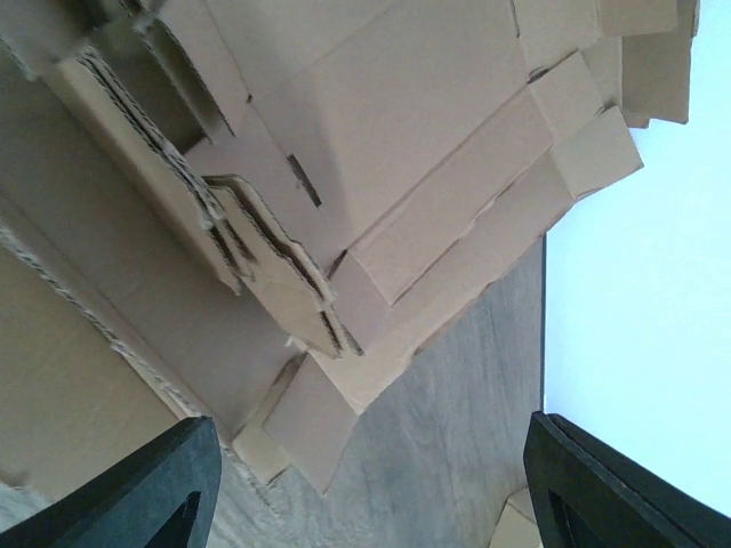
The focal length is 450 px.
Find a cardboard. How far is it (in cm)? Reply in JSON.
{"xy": [371, 117], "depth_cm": 23.3}
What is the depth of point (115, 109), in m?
0.12
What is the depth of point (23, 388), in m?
0.16
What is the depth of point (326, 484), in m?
0.24
